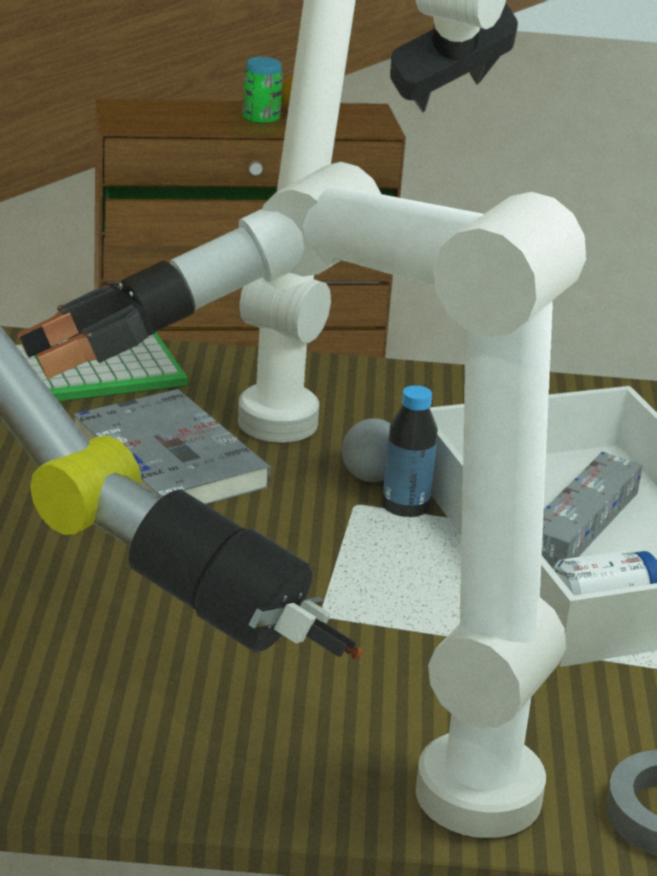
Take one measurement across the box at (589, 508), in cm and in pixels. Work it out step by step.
True size: about 5.9 cm
Opposite edges: (567, 486), (607, 526)
Size in the image = sqrt((607 - 567)^2 + (526 - 486)^2) = 57 px
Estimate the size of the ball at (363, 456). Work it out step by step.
True size: about 6.4 cm
Opposite edges: (361, 479), (367, 419)
Size in the image = sqrt((367 - 361)^2 + (479 - 419)^2) = 60 px
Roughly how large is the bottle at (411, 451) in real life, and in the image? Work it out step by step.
True size: about 14.3 cm
Opposite edges: (404, 517), (418, 386)
Size in the image = sqrt((418 - 404)^2 + (517 - 386)^2) = 132 px
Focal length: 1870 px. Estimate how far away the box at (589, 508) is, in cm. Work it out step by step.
Depth = focal length * true size / size in the image = 1870 * 5.9 / 57 = 193.6 cm
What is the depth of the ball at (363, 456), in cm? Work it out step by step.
Depth = focal length * true size / size in the image = 1870 * 6.4 / 60 = 199.5 cm
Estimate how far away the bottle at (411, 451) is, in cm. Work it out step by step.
Depth = focal length * true size / size in the image = 1870 * 14.3 / 132 = 202.6 cm
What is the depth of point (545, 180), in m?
4.985
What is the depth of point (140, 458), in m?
1.998
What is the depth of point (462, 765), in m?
1.542
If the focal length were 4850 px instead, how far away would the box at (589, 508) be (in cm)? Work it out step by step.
Depth = focal length * true size / size in the image = 4850 * 5.9 / 57 = 502.0 cm
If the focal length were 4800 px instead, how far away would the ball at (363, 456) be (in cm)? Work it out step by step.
Depth = focal length * true size / size in the image = 4800 * 6.4 / 60 = 512.0 cm
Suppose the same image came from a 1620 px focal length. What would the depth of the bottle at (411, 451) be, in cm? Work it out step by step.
Depth = focal length * true size / size in the image = 1620 * 14.3 / 132 = 175.5 cm
